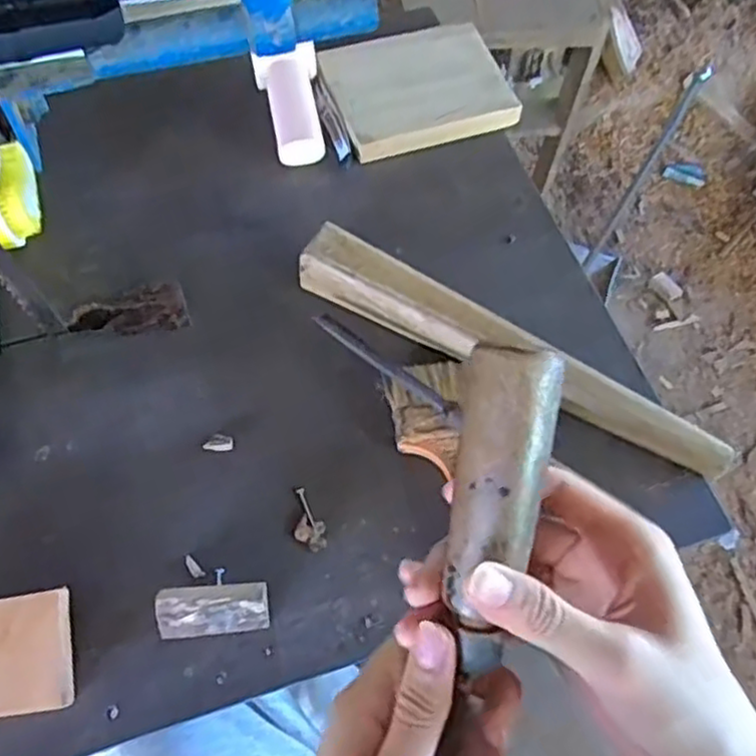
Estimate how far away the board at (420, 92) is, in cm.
72.2
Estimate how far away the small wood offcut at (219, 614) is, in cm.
46.2
